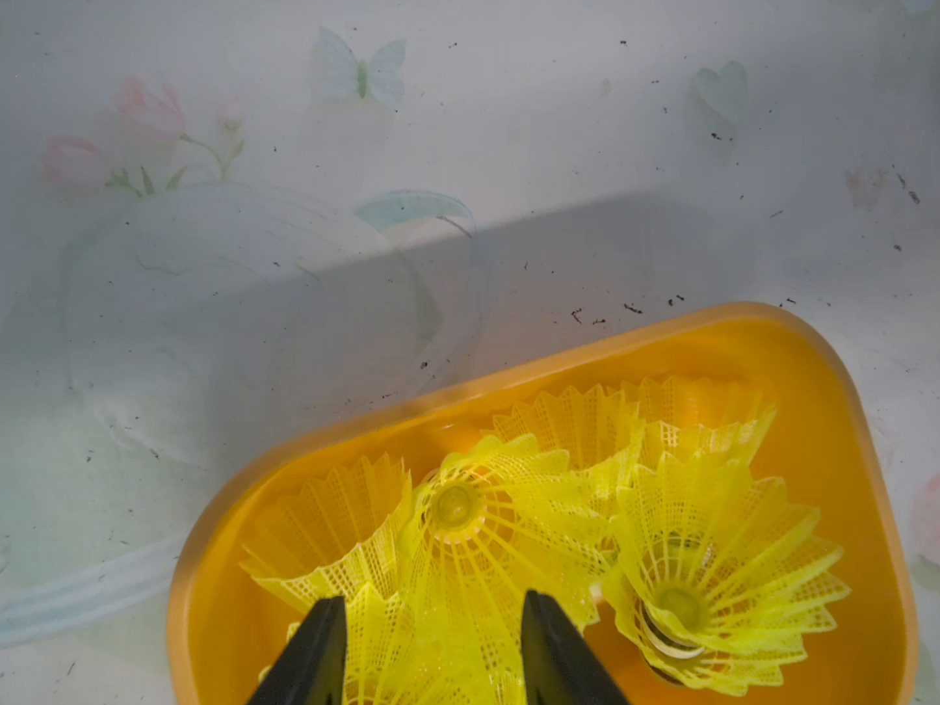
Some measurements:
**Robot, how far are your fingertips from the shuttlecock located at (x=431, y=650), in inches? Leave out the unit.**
2.3

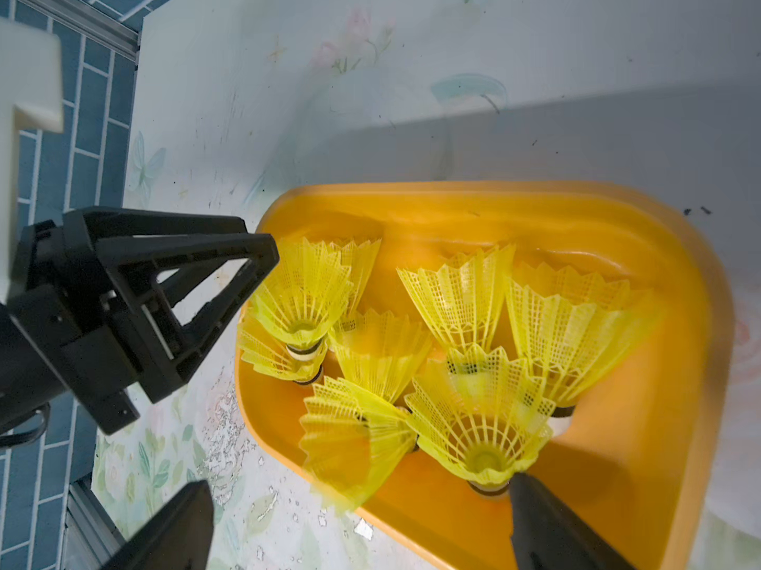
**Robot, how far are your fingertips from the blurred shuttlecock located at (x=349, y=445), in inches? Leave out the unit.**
4.8

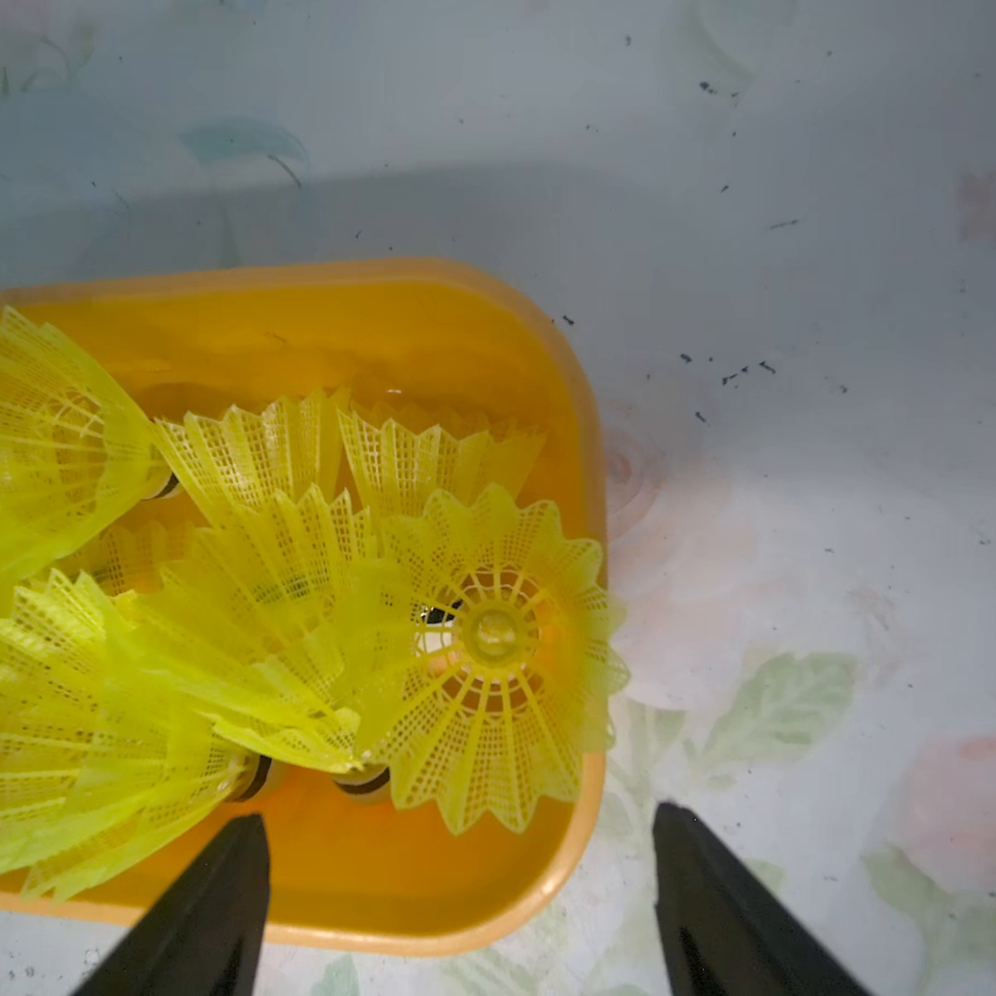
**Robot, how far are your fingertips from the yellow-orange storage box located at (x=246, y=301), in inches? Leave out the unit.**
5.3

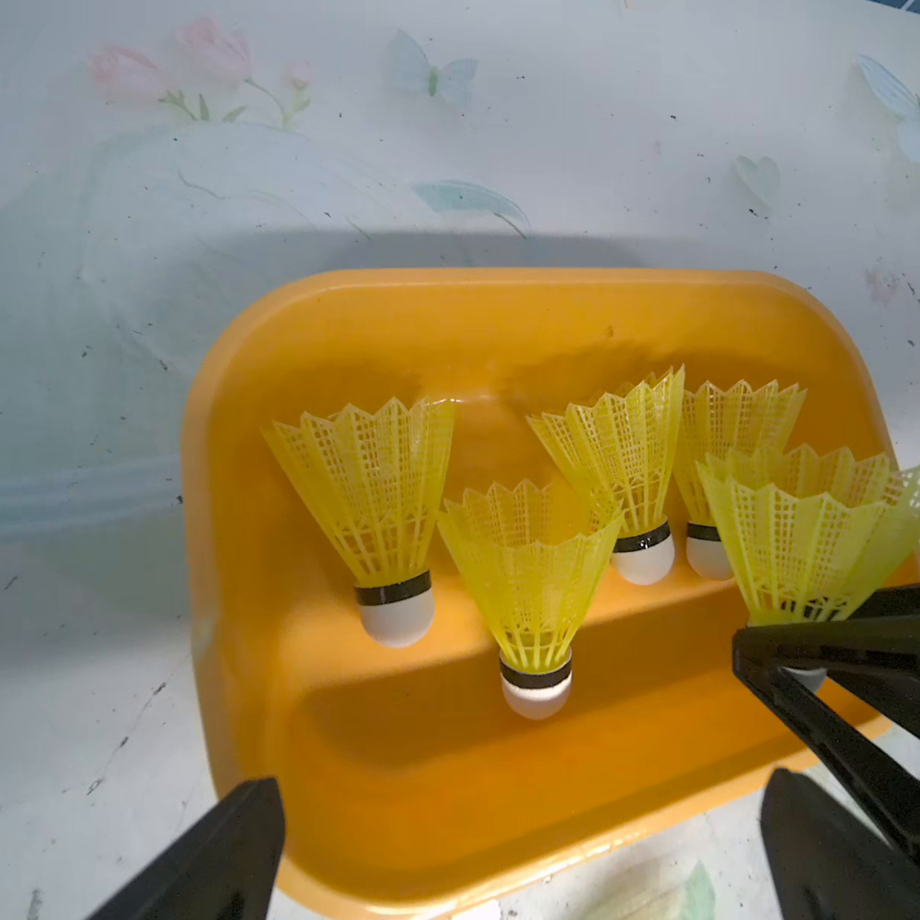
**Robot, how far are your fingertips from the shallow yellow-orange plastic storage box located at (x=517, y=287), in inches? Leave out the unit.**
5.3

